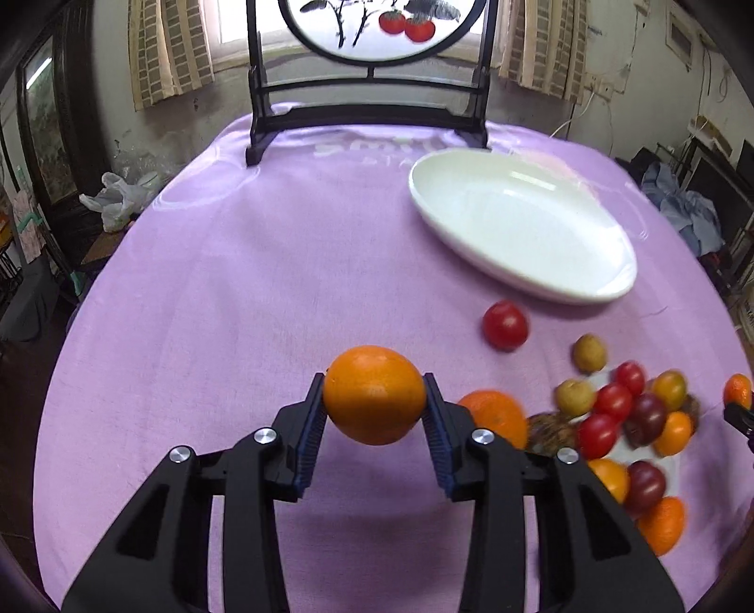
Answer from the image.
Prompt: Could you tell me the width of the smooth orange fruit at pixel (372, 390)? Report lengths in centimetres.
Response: Roughly 3.7cm.

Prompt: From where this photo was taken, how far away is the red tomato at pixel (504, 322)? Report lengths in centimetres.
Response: Around 16.6cm.

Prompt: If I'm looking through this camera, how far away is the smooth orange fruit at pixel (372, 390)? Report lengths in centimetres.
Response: Maybe 9.2cm.

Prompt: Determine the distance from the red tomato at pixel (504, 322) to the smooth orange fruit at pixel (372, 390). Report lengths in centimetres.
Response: I get 11.1cm.

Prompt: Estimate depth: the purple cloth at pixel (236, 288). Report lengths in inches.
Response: The depth is 7.9in.

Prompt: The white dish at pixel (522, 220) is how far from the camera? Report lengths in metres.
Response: About 0.266m.

